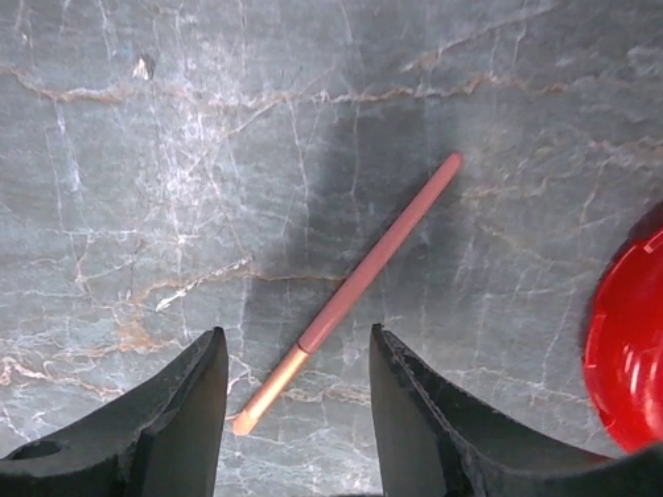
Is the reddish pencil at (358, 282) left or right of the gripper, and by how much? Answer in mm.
17 millimetres right.

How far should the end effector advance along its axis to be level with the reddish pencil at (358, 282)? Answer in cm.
1.7 centimetres.

